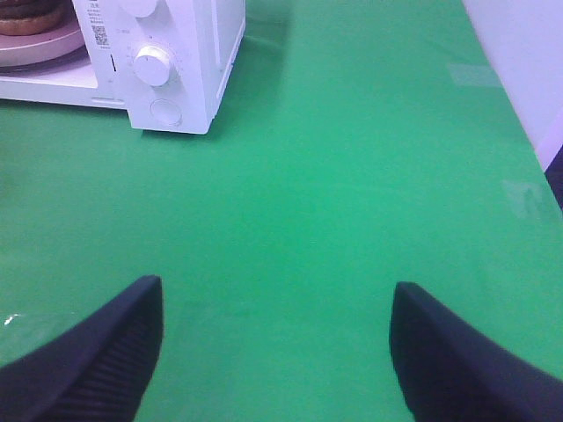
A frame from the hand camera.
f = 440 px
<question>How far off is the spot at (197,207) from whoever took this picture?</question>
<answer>The spot at (197,207) sits about 0.47 m away.</answer>
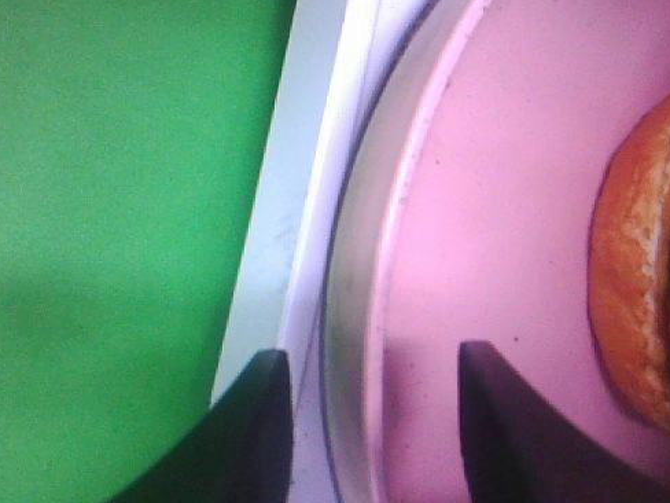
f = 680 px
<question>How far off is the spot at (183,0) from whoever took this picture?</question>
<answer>The spot at (183,0) sits about 0.17 m away.</answer>
